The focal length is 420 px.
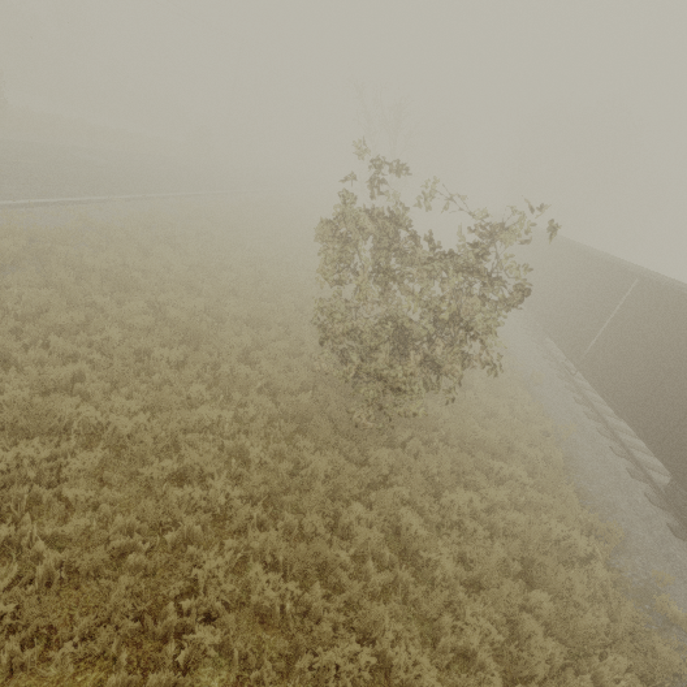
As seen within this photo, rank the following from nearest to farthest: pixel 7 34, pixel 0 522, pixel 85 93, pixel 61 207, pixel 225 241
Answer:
pixel 0 522
pixel 61 207
pixel 225 241
pixel 7 34
pixel 85 93

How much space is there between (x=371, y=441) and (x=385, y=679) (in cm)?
429

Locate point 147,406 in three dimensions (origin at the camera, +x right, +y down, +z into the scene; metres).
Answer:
(-3.78, 1.22, 7.92)

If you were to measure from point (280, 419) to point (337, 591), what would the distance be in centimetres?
375

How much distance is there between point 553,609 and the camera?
21.5 ft

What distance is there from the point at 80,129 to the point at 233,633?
3477 centimetres

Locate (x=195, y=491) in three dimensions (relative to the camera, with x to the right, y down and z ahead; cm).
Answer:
(-223, 222, 617)

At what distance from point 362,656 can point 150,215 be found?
16.9m

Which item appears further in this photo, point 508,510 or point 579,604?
point 508,510

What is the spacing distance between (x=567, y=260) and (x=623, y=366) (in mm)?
8421

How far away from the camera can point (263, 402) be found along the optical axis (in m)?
8.96

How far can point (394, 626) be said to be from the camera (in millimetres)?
5512

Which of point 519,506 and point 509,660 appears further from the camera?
point 519,506

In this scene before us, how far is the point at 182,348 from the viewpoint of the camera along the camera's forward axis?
967 centimetres

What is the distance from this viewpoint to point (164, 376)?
855 centimetres

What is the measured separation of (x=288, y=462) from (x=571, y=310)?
14845 millimetres

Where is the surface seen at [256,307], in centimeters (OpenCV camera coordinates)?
(-260, -106, 1237)

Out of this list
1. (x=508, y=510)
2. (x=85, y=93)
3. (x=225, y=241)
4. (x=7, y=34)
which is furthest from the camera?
(x=85, y=93)

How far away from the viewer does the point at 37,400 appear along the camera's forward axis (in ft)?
20.3

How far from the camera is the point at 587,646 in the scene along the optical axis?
6365 millimetres

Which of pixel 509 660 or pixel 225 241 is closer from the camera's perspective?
pixel 509 660

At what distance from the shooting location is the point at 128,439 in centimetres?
679
